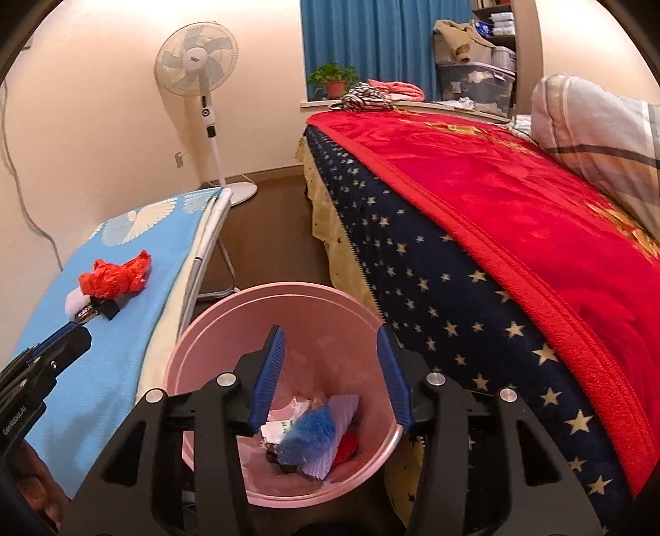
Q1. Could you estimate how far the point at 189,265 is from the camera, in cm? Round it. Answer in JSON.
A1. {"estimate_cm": 34}

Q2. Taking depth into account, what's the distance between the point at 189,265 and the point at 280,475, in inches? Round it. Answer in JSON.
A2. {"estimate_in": 14}

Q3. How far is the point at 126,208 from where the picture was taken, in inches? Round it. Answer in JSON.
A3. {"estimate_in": 28}

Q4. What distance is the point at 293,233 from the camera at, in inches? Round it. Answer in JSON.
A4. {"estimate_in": 43}

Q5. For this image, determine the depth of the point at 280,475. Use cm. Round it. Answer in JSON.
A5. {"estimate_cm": 30}

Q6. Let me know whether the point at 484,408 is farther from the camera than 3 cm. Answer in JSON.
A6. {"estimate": true}

